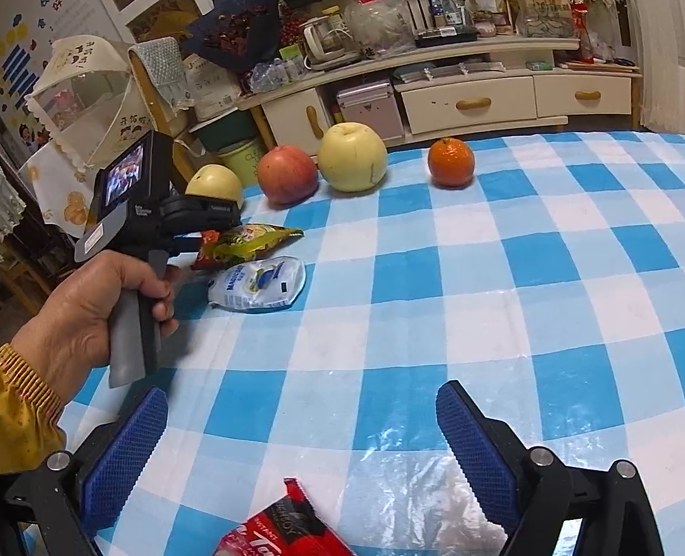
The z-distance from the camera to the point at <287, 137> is 1.344 m.
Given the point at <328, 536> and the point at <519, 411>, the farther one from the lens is the point at <519, 411>.
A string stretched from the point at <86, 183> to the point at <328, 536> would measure 1.509 m.
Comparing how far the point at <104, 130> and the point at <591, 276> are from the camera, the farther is the point at <104, 130>.
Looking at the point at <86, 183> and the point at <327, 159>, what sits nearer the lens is the point at <327, 159>.
